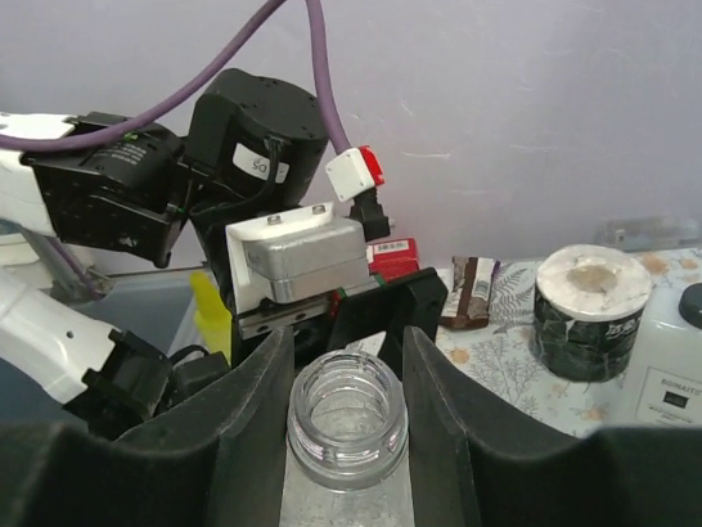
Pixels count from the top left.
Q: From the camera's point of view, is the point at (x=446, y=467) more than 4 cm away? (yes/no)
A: Yes.
